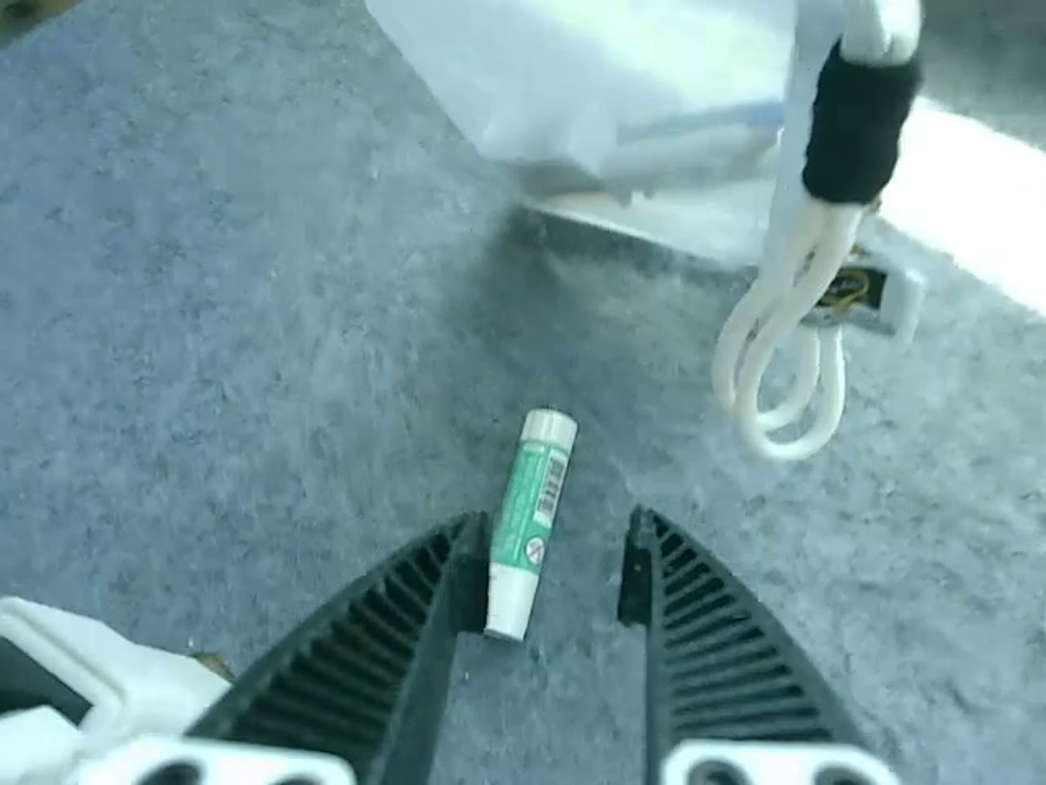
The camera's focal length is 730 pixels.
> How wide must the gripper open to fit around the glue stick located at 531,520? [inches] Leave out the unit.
0.8
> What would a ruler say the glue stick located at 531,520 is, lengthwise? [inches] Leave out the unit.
3.3
